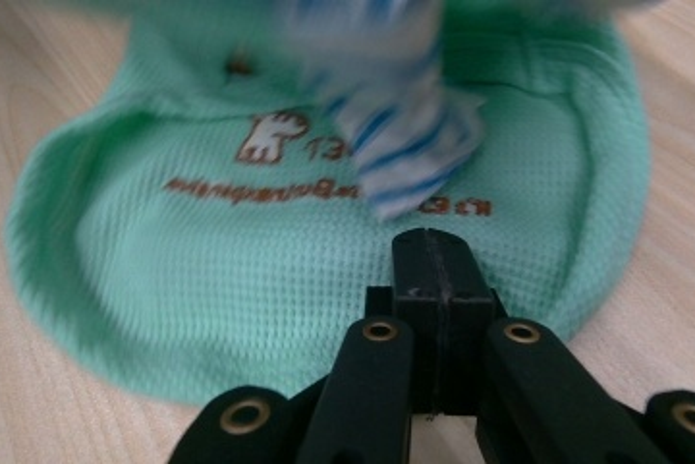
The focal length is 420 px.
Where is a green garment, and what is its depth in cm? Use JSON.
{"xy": [168, 281], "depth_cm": 9.5}
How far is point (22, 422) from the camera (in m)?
0.109
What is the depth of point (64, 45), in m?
0.168
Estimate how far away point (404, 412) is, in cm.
5.2
